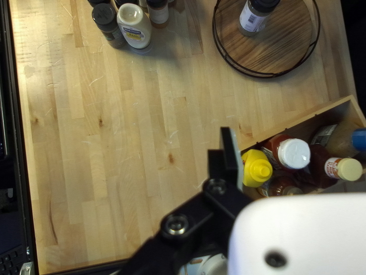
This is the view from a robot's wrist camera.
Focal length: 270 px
### Give me the depth of the point at [224, 206]. Give it in metres. Number only.
0.103

### Compute the depth of the point at [14, 176] in camera coordinates. Give it in metres. Number only.
0.609

### What's the depth of the point at [321, 102] in this frame (metres)? Number only.
0.612

